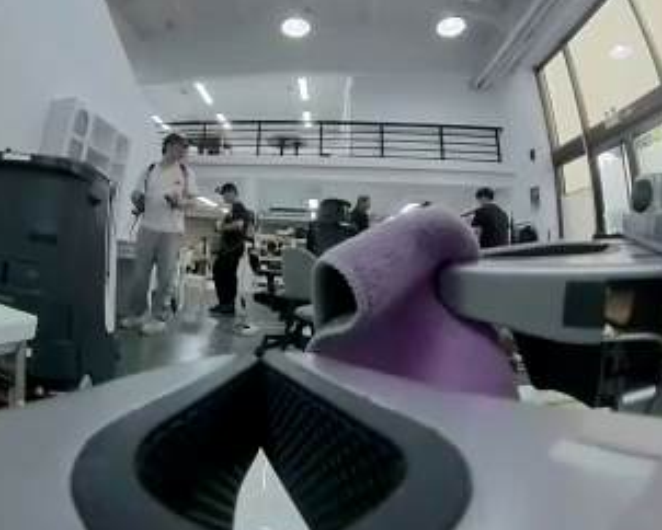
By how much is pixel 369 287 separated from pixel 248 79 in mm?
7666

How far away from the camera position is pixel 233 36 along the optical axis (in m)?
5.618

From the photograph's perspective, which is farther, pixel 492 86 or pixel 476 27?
pixel 492 86

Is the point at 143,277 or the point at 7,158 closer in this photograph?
the point at 7,158

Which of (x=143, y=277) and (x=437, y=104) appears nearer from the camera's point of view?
(x=143, y=277)

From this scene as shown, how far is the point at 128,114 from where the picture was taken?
9.764 ft

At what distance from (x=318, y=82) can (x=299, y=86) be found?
18.00 inches

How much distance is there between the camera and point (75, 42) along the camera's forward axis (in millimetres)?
1884

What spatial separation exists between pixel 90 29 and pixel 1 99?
53.96 inches

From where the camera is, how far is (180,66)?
573.2 centimetres

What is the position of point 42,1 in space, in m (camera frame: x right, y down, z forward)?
(-2.119, -1.938, 1.360)

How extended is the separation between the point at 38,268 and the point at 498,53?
717.6 centimetres

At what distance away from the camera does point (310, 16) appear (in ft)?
18.062

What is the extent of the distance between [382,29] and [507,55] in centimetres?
253.2

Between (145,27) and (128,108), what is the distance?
4.558 m

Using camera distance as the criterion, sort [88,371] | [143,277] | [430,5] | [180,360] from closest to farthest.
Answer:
[88,371] < [180,360] < [143,277] < [430,5]

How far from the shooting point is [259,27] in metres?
5.612

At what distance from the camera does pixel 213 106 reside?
6.995 metres

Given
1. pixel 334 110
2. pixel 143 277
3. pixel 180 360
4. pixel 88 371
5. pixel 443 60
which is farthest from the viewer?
pixel 334 110

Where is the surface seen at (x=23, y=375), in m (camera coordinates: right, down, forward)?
(-0.710, 0.315, 0.590)

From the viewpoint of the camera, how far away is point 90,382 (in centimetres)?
115.6

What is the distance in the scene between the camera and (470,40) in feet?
19.431

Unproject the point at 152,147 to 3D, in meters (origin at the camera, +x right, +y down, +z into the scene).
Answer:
(-2.307, -1.486, 3.687)
